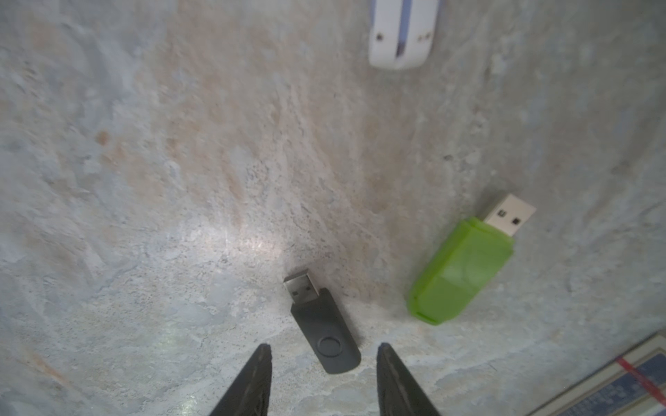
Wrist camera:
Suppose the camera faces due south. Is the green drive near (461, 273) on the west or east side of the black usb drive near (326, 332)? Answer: West.
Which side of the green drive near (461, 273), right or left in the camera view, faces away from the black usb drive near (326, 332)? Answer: Right.
